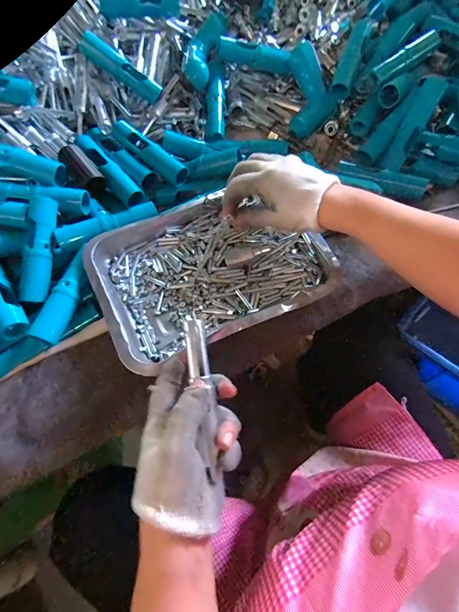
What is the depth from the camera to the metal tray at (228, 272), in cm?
37.7
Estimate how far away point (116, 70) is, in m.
0.463
